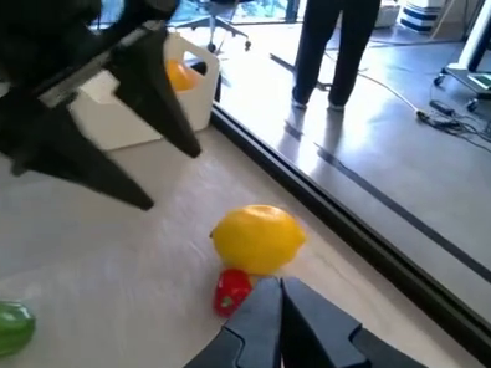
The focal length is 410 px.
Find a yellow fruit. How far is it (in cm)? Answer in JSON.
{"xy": [257, 234], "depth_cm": 29.9}
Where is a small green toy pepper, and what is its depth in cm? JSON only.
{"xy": [0, 327], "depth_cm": 23.7}
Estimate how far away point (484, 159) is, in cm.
249.3
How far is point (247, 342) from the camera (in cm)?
6.8
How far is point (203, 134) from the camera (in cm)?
49.9
